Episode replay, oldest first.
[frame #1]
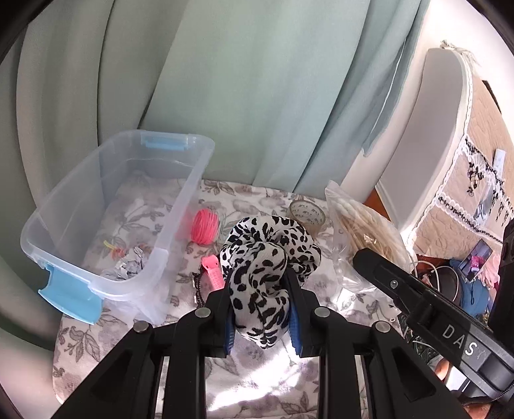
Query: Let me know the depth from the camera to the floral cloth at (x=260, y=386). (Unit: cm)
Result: 20.2 cm
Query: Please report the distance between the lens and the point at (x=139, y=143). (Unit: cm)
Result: 33.9 cm
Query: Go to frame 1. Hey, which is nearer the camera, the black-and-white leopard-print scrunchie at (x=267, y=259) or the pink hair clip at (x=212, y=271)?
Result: the black-and-white leopard-print scrunchie
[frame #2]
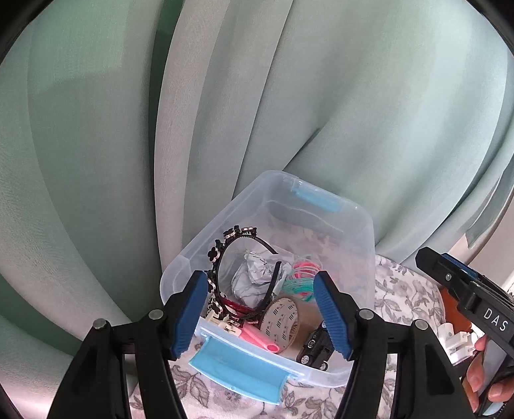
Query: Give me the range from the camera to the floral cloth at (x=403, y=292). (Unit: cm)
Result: 39.0 cm
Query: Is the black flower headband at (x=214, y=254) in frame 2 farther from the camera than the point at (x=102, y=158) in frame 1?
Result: no
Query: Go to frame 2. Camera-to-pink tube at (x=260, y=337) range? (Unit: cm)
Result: 19.9 cm
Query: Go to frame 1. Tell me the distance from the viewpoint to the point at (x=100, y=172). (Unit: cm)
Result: 27.7 cm
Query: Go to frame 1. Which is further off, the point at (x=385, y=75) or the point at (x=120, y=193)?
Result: the point at (x=120, y=193)
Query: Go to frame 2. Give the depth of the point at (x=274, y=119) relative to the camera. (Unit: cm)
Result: 32.2 cm
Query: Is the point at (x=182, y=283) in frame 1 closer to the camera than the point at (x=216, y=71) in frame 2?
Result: no
